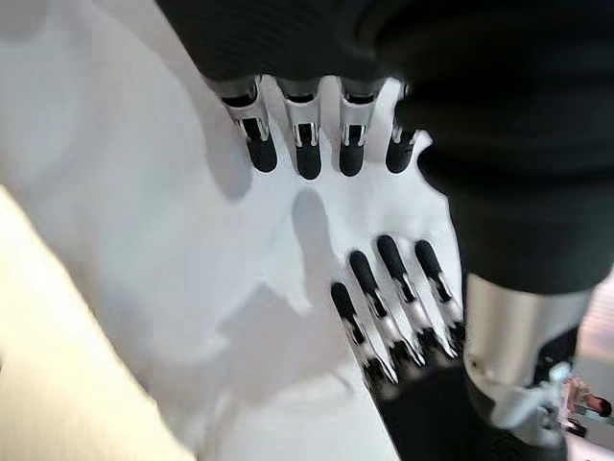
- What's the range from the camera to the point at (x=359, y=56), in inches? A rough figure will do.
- 3 in
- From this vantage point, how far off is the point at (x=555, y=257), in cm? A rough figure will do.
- 6 cm
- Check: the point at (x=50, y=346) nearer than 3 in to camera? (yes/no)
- No
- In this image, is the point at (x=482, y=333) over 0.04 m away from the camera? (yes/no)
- Yes
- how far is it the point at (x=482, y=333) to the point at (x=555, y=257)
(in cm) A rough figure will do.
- 3 cm
